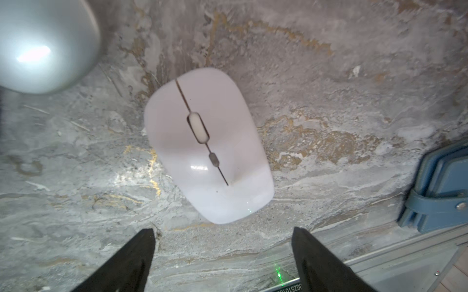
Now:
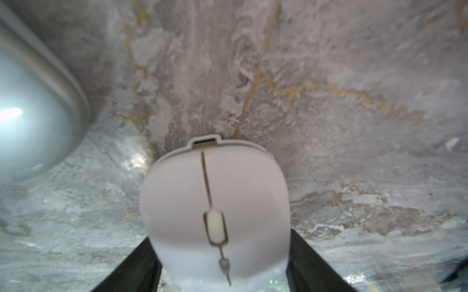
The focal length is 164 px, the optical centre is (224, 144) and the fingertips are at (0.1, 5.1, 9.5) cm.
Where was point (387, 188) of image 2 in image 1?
[324, 113]
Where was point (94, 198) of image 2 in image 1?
[100, 129]
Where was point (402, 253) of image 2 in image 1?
[355, 183]
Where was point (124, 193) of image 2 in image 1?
[125, 122]
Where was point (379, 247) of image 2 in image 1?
[335, 177]
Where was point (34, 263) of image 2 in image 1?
[40, 211]
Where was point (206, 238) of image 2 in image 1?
[194, 137]
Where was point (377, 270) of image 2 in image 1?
[341, 205]
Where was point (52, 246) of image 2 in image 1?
[59, 188]
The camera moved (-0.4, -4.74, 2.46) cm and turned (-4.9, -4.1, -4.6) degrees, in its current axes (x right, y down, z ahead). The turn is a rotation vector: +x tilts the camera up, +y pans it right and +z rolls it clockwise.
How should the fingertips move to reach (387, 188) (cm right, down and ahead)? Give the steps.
Match in image 1: (324, 113)
Lens distortion: small
Without the rotation = (324, 113) rotated by (4.9, 4.1, 4.6) degrees = (346, 106)
Disparity in y = 106 - 188 = -82 px
Pixels from centre = 106 - 144 = -38 px
Depth = (focal length * move down - pixels from centre * move ahead) / disparity = (164 * (-4.74) - (-38) * 2.46) / (-82) = (-777.36 - (-93.48)) / (-82) = -683.88 / (-82) = 8.3 cm
Right of the camera = (x - centre x) * depth / focal length = (387 - 224) * 8.3 / 164 = 8.2 cm
Down from the camera = (y - centre y) * depth / focal length = (188 - 144) * 8.3 / 164 = 2.2 cm
Offset = (right, down, depth) - fingertips = (8.2, 2.2, 8.3) - (0.1, 5.1, 9.5) = (8.1, -2.9, -1.2) cm
Is that point where the fingertips would close? no
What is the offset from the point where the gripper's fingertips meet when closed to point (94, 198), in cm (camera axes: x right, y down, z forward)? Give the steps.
Match in image 1: (100, 129)
Lens distortion: small
Without the rotation = (100, 129) rotated by (4.9, 4.1, 4.6) degrees = (118, 107)
Disparity in y = 107 - 198 = -91 px
Pixels from centre = 107 - 144 = -37 px
Depth = (focal length * move down - pixels from centre * move ahead) / disparity = (164 * (-4.74) - (-37) * 2.46) / (-91) = (-777.36 - (-91.02)) / (-91) = -686.34 / (-91) = 7.5 cm
Right of the camera = (x - centre x) * depth / focal length = (94 - 224) * 7.5 / 164 = -5.9 cm
Down from the camera = (y - centre y) * depth / focal length = (198 - 144) * 7.5 / 164 = 2.5 cm
Offset = (right, down, depth) - fingertips = (-5.9, 2.5, 7.5) - (0.1, 5.1, 9.5) = (-6.0, -2.6, -2.0) cm
Is that point where the fingertips would close? no
